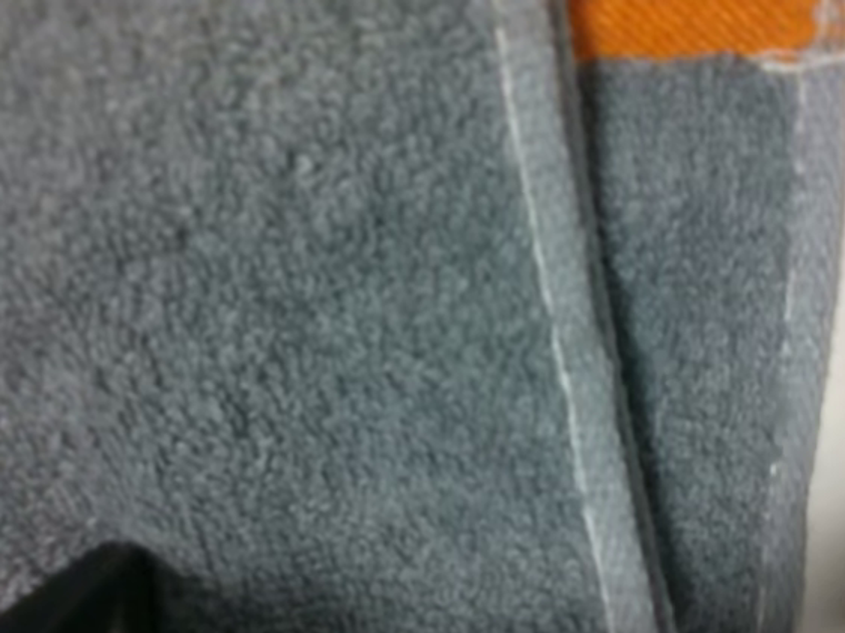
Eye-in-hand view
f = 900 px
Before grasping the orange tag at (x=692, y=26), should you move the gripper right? Yes.
